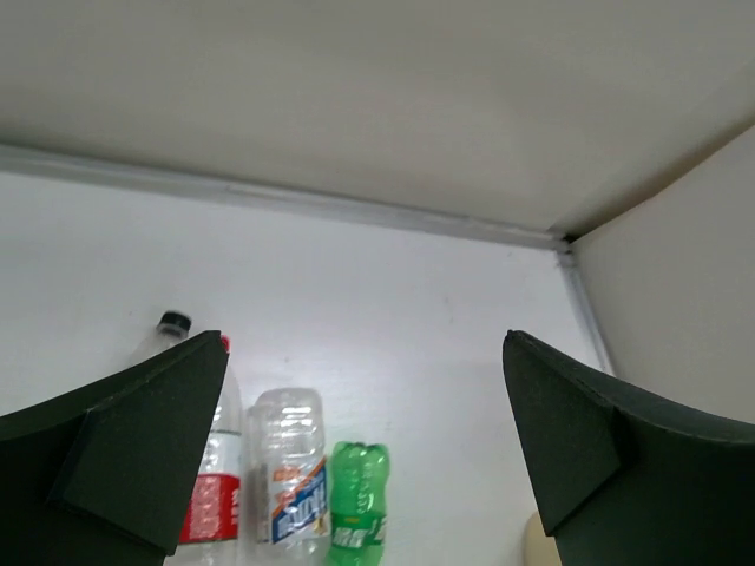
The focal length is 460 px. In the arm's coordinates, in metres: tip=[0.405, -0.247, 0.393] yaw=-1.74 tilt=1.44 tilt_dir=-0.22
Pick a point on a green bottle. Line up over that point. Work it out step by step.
Green bottle: pixel (360, 468)
Where the gripper would land: (222, 480)
Gap right in the image ≈ 0.133 m
Gap up in the image ≈ 0.022 m
Image right, in the arm's axes = (cos(yaw), sin(yaw)) = (cos(-1.74), sin(-1.74)) = (-0.168, -0.986)
Image up, in the arm's axes = (-sin(yaw), cos(yaw)) = (0.986, -0.168)
Move = gap right × image right + gap up × image up = 0.133 × (-0.168, -0.986) + 0.022 × (0.986, -0.168) = (-0.001, -0.135) m
Target = tip + move = (0.405, -0.247) + (-0.001, -0.135) = (0.404, -0.382) m
Distance to move = √((-0.001)² + (-0.135)²) = 0.135 m
Lined up before moving (within 0.02 m)? 0.135 ≥ 0.02, so no
